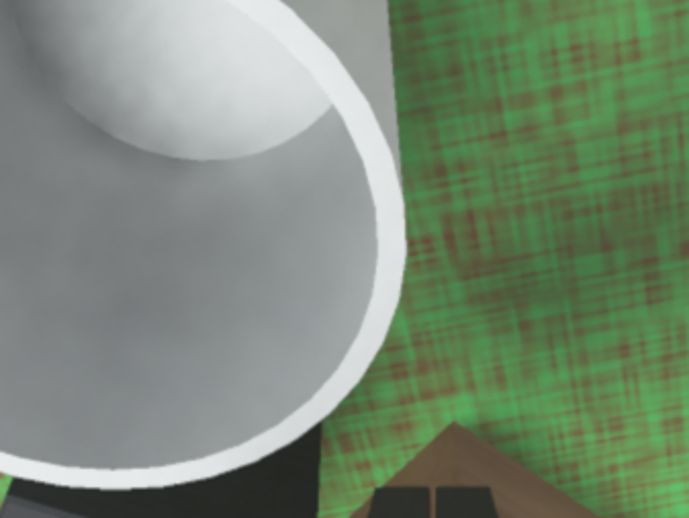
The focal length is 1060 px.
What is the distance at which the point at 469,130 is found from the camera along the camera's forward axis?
0.691ft

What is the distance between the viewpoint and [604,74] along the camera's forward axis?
0.670 ft

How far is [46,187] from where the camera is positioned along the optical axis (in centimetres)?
18.1

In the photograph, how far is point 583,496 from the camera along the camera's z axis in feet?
0.852

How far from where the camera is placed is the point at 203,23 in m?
0.197

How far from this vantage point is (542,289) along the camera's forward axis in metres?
0.229

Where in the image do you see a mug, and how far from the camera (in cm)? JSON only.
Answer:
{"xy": [95, 144], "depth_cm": 20.2}
